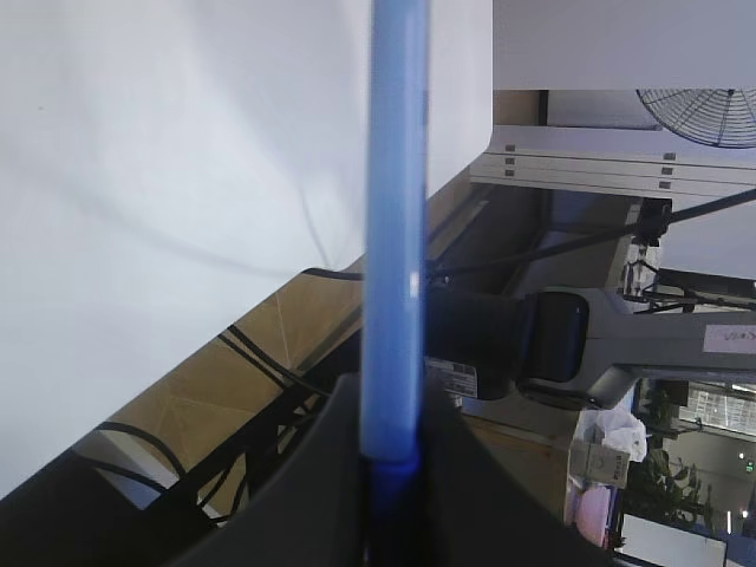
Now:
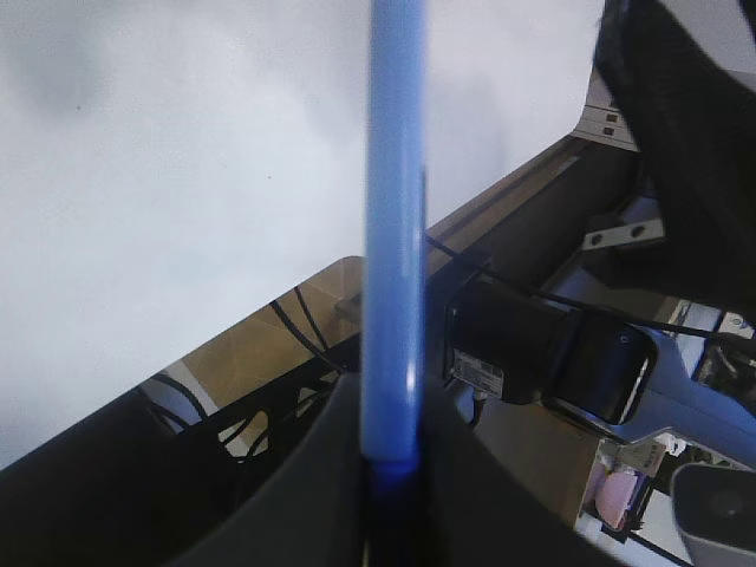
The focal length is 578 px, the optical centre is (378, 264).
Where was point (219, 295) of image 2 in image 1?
[194, 309]
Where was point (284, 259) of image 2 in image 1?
[251, 271]
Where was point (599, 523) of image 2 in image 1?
hidden
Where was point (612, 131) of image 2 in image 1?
[512, 172]
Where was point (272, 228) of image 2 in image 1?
[236, 239]
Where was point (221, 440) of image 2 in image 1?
[198, 501]
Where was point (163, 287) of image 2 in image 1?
[139, 300]
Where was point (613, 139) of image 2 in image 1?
[515, 180]
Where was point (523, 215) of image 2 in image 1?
[449, 260]
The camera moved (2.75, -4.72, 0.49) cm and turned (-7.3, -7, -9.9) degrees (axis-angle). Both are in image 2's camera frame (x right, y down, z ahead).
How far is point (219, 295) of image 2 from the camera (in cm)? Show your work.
Match in image 1: (194, 309)
Lens distortion: small
With the camera's turn undone = (194, 309) rotated by (7.3, 7, 9.9) degrees = (270, 210)
Disparity in y = 210 - 295 = -85 px
Pixels from centre = 210 - 264 = -54 px
Depth = (focal length * move down - pixels from centre * move ahead) / disparity = (578 * (-4.72) - (-54) * 0.49) / (-85) = (-2728.16 - (-26.46)) / (-85) = -2701.7 / (-85) = 31.8 cm
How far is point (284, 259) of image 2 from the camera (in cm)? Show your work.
Match in image 1: (251, 271)
Lens distortion: small
With the camera's turn undone = (251, 271) rotated by (7.3, 7, 9.9) degrees = (329, 182)
Disparity in y = 182 - 259 = -77 px
Pixels from centre = 182 - 264 = -82 px
Depth = (focal length * move down - pixels from centre * move ahead) / disparity = (578 * (-4.72) - (-82) * 0.49) / (-77) = (-2728.16 - (-40.18)) / (-77) = -2687.98 / (-77) = 34.9 cm
